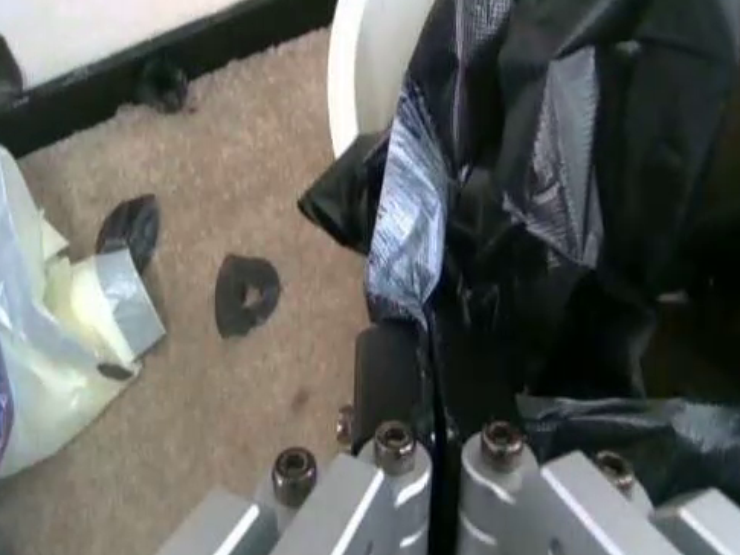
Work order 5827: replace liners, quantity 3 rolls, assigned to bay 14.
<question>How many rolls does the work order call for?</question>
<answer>3 rolls</answer>
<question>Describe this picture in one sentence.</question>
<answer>A gripper is close to crumpled black plastic beside a white curved rim, with dark scraps and a pale plastic bag lying on beige carpet.</answer>
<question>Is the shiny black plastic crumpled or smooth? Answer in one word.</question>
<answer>Crumpled</answer>
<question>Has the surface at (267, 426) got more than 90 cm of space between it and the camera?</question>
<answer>No.</answer>
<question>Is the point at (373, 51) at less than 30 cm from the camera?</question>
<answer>Yes.</answer>
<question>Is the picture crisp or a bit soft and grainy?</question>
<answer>A bit soft and grainy</answer>
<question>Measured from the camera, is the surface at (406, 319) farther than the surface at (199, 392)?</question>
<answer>No.</answer>
